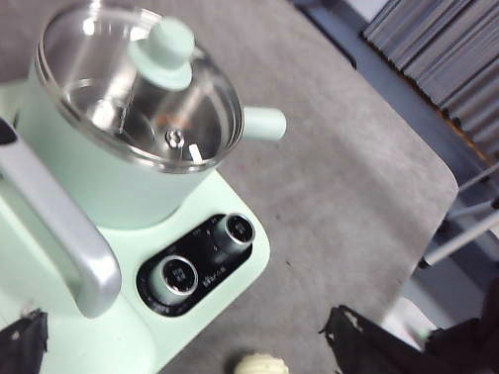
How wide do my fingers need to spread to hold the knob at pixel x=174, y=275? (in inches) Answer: 1.4 in
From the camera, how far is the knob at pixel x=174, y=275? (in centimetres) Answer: 33.0 cm
